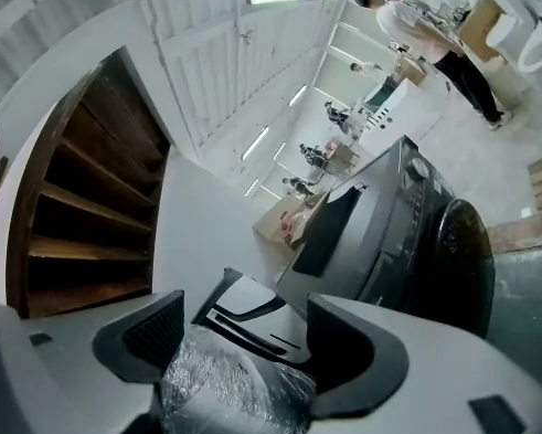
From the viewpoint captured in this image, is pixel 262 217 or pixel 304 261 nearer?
pixel 304 261

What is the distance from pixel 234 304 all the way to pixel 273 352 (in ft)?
1.334

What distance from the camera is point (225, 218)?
66.60 inches

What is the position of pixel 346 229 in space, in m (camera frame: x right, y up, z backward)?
(0.237, -0.038, -0.520)

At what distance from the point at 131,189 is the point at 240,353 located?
135.6 cm

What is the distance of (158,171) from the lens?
1545 mm

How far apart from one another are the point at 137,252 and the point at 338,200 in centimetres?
163.1

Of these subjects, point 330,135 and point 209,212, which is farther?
point 330,135

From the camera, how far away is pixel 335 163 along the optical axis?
4.864 meters

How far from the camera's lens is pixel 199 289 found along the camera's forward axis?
1.441 m

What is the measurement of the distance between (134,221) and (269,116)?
170.38 inches

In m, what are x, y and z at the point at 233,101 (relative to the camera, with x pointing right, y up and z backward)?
(-0.585, 1.995, -2.491)

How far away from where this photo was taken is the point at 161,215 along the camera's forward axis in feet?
4.916

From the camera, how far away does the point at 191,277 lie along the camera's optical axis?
144.9 centimetres

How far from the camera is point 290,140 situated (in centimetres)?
674.2

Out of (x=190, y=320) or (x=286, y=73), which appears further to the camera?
(x=286, y=73)

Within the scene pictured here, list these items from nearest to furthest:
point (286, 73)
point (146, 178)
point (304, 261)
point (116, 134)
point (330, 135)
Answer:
point (304, 261) → point (116, 134) → point (146, 178) → point (286, 73) → point (330, 135)

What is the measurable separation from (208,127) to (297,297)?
2687 mm

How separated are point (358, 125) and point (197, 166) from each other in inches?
230.66

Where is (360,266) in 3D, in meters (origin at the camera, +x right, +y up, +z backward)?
(0.199, -0.108, -0.350)

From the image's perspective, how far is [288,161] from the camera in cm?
712.0

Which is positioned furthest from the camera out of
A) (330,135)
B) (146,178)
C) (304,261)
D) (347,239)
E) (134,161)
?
(330,135)

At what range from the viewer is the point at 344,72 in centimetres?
409.1
